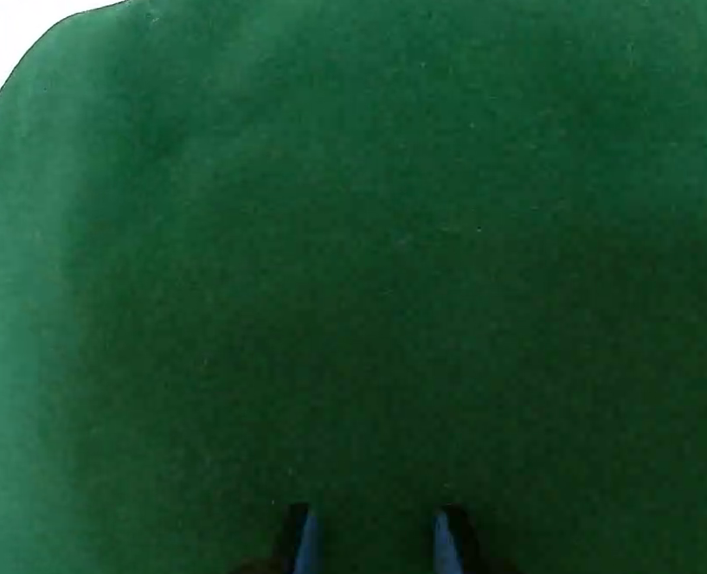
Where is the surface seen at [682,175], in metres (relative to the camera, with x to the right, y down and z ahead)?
(0.091, -0.035, 0.127)

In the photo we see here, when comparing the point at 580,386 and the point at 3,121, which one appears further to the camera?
the point at 3,121

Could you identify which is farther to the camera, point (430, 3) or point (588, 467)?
point (430, 3)

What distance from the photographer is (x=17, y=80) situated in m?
0.205

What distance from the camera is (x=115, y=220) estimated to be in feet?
0.552

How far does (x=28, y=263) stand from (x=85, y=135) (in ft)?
0.174

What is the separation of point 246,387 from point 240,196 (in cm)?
5.8

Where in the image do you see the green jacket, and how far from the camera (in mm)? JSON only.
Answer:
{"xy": [466, 230], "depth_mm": 139}

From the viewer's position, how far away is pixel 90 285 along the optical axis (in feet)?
0.537

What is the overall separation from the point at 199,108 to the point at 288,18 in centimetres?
4.4

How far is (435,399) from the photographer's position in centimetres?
12.7

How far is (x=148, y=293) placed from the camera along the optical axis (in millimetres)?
157

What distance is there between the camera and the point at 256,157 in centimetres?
16.1

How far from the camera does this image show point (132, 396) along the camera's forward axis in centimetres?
14.9

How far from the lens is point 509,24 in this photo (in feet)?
0.492

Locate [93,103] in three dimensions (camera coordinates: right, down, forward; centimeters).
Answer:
(-10.3, -7.6, 18.4)

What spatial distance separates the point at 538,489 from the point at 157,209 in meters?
0.141
